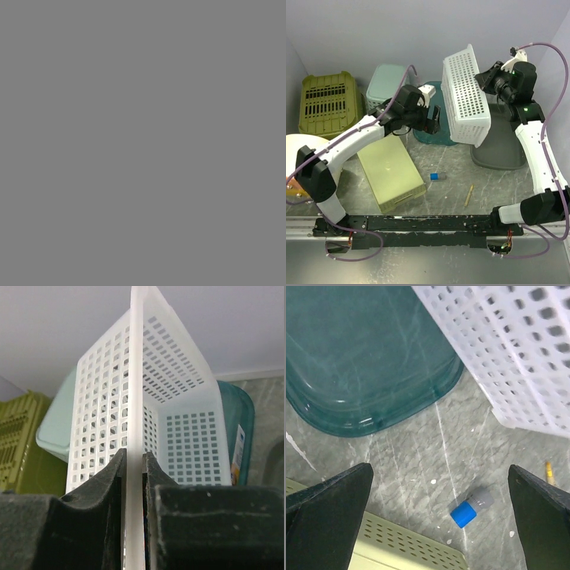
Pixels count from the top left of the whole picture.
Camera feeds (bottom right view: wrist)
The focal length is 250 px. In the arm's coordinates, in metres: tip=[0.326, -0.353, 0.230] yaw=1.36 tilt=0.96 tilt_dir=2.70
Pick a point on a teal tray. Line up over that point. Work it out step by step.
Teal tray: at (355, 355)
Going straight down, the gripper lands at: (405, 459)
Offset right in the image ≈ -0.070 m
Offset up in the image ≈ 0.141 m
Image right, in the arm's axes = (cos(yaw), sin(yaw)) = (cos(1.36), sin(1.36)) = (0.209, 0.978)
Image up, in the arm's axes = (-sin(yaw), cos(yaw)) = (-0.978, 0.209)
Move = offset right × image right + offset up × image up = -0.070 × (0.209, 0.978) + 0.141 × (-0.978, 0.209) = (-0.153, -0.039) m
Target = tip + move = (0.326, -0.353) + (-0.153, -0.039) = (0.173, -0.392) m
Distance to move = √((-0.153)² + (-0.039)²) = 0.158 m
Lined up before moving (within 0.02 m)? 0.158 ≥ 0.02, so no
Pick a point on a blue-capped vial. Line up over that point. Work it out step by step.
Blue-capped vial: at (470, 508)
Going straight down, the gripper lands at: (405, 459)
Offset right in the image ≈ 0.091 m
Offset up in the image ≈ -0.071 m
Image right, in the arm's axes = (cos(yaw), sin(yaw)) = (cos(1.36), sin(1.36)) = (0.209, 0.978)
Image up, in the arm's axes = (-sin(yaw), cos(yaw)) = (-0.978, 0.209)
Move = offset right × image right + offset up × image up = 0.091 × (0.209, 0.978) + (-0.071) × (-0.978, 0.209) = (0.088, 0.074) m
Target = tip + move = (0.326, -0.353) + (0.088, 0.074) = (0.414, -0.279) m
Distance to move = √(0.088² + 0.074²) = 0.115 m
Lined up before moving (within 0.02 m)? 0.115 ≥ 0.02, so no
